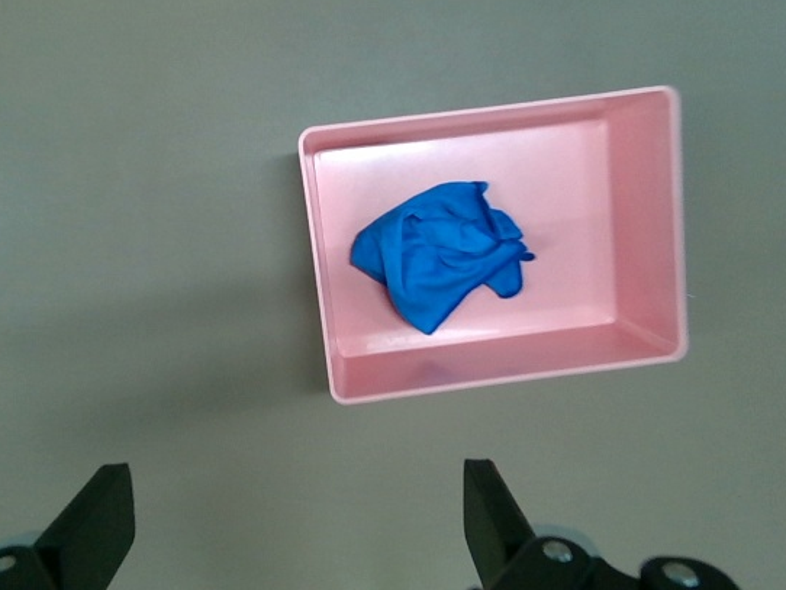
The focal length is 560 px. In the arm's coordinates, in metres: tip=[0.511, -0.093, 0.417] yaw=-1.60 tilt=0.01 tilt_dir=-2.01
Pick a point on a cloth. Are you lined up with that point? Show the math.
Cloth: pixel (437, 255)
Going straight down, the gripper lands at: (316, 288)
Offset right in the image: about 0.118 m
Offset up in the image: about 0.023 m
Image right, in the arm's axes = (cos(yaw), sin(yaw)) = (cos(-1.60), sin(-1.60)) = (-0.029, -1.000)
Image up, in the arm's axes = (-sin(yaw), cos(yaw)) = (1.000, -0.029)
Move = offset right * image right + offset up * image up = 0.118 * (-0.029, -1.000) + 0.023 * (1.000, -0.029) = (0.020, -0.119) m
New position = tip + move = (0.511, -0.093) + (0.020, -0.119) = (0.531, -0.212) m
Length of the move = sqrt(0.020^2 + (-0.119)^2) = 0.121 m
Lined up (within 0.02 m)? 0.121 >= 0.02, so no
